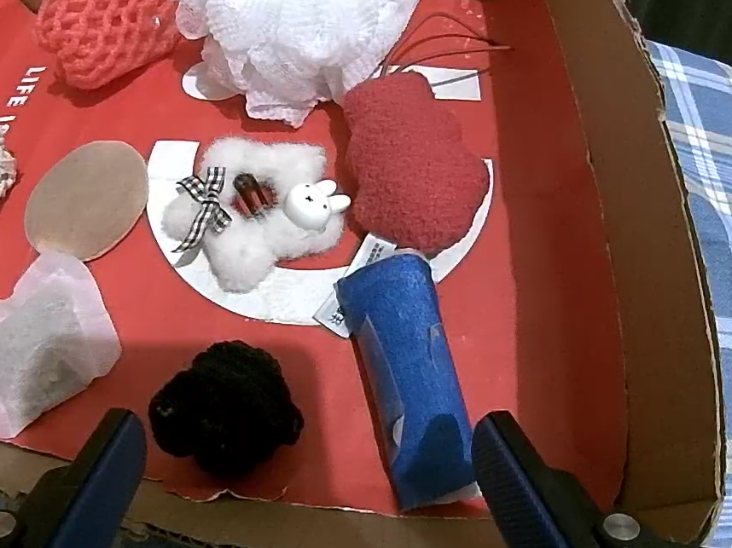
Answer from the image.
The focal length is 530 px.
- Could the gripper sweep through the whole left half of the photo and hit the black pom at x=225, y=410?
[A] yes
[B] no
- A
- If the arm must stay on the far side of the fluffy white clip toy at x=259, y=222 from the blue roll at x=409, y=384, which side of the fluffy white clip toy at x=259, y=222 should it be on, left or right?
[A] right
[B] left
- B
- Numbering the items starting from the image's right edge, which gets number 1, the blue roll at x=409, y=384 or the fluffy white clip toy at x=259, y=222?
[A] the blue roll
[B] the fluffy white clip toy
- A
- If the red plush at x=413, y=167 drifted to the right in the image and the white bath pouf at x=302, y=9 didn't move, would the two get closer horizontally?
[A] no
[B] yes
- A
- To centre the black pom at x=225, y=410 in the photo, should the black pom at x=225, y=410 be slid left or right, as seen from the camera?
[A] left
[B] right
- B
